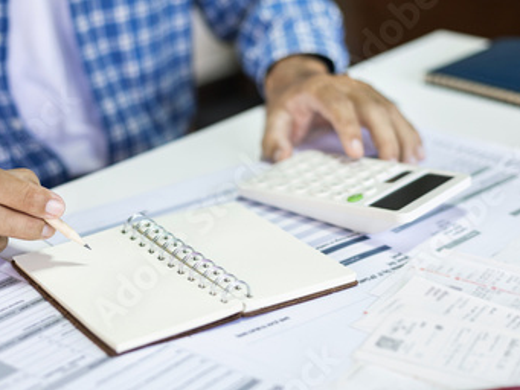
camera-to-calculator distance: 805 millimeters.
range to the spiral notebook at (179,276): 723 millimeters.
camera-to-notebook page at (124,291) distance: 707 millimeters.
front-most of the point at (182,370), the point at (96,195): The point at (182,370).
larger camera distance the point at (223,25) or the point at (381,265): The point at (223,25).
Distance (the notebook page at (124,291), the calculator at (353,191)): 190 millimeters.
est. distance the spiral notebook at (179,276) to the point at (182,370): 82 millimeters.
